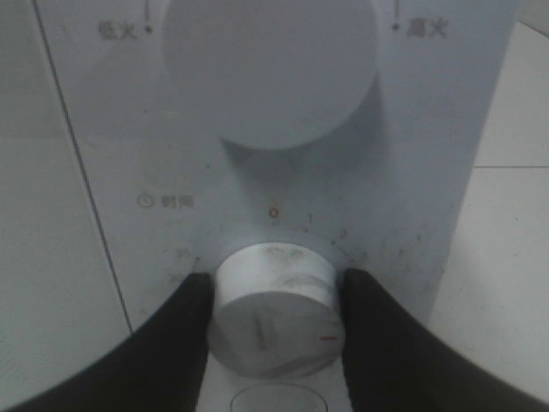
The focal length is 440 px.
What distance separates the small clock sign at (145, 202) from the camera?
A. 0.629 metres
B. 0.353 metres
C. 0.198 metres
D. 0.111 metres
D
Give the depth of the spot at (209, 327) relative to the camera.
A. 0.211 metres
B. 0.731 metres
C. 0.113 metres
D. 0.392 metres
C
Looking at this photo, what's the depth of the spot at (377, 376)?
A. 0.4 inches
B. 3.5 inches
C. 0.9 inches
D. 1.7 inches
B
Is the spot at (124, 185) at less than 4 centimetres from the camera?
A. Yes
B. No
B
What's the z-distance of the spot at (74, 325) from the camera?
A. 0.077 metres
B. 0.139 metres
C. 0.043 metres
B
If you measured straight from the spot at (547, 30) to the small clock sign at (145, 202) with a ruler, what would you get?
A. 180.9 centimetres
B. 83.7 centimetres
B
